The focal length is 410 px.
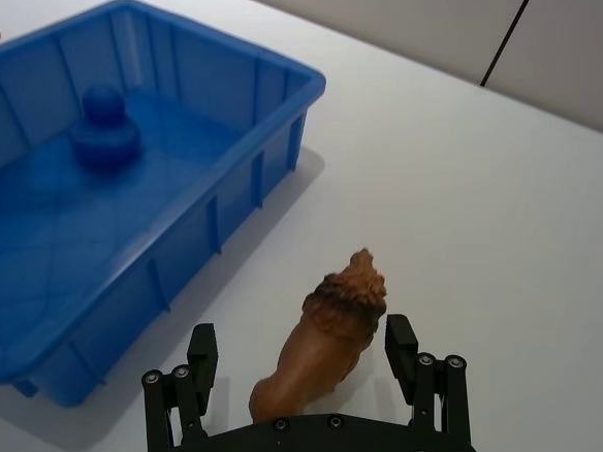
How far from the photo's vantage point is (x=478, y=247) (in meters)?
0.287

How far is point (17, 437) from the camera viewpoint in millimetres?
175

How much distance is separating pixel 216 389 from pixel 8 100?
0.731ft

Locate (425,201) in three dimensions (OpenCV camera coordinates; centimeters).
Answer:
(9.4, -1.8, 31.0)

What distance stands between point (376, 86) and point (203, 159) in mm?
204

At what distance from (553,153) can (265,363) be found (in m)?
0.326

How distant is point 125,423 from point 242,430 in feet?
0.345

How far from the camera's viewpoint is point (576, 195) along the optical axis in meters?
0.337

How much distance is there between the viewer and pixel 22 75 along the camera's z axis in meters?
0.253

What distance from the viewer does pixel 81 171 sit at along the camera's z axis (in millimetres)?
276

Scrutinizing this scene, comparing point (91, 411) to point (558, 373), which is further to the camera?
point (558, 373)

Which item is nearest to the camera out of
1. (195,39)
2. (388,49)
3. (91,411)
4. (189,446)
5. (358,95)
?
(189,446)

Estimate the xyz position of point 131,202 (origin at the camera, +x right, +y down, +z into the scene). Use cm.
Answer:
(-11.3, -1.5, 26.6)

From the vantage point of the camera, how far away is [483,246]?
0.945 ft

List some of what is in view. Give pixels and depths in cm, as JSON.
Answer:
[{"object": "standing reddish-brown toy animal doll", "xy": [324, 329], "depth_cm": 17.0}, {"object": "white tabletop", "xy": [476, 186], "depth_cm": 32.9}]

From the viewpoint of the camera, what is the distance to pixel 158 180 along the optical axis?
28.2 cm

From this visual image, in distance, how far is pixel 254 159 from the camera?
0.237 meters

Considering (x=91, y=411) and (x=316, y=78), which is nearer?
(x=91, y=411)
